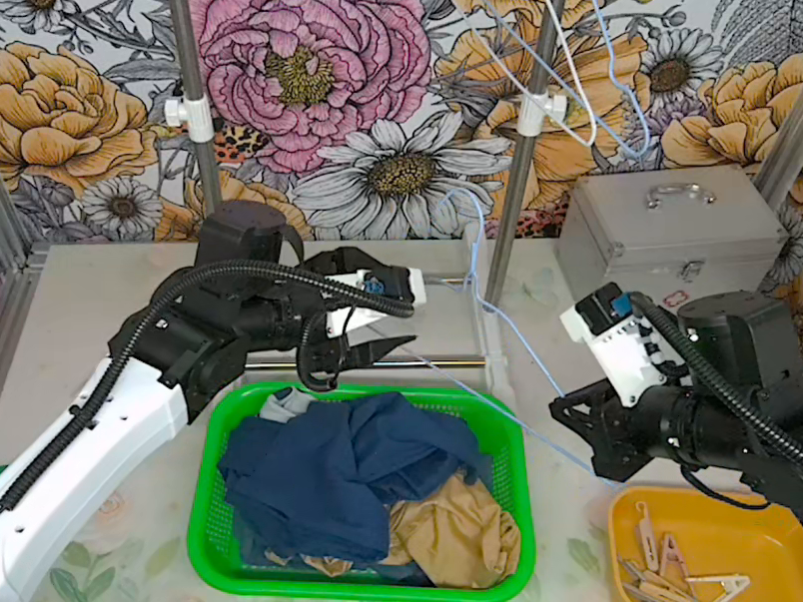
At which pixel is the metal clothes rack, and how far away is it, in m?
(542, 113), 0.816 m
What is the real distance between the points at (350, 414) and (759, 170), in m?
0.772
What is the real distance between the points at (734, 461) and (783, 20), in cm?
72.6
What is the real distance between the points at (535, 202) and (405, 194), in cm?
21.0
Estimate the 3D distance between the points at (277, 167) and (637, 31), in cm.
53.5
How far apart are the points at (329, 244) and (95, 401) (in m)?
0.801
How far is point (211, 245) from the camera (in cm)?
56.9
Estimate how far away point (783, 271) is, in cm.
117.2
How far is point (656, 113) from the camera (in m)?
1.093
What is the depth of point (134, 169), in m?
1.161
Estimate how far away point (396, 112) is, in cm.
108.8
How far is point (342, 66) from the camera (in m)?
1.032
